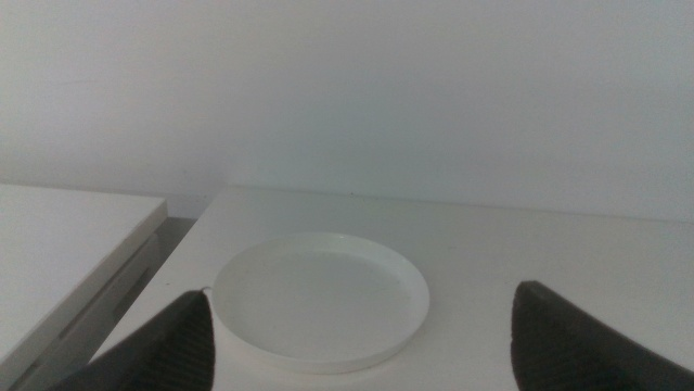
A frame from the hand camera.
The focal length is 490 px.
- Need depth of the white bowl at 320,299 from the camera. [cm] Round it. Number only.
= 43
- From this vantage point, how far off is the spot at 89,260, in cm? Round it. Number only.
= 47
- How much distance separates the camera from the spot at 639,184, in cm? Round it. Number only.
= 61
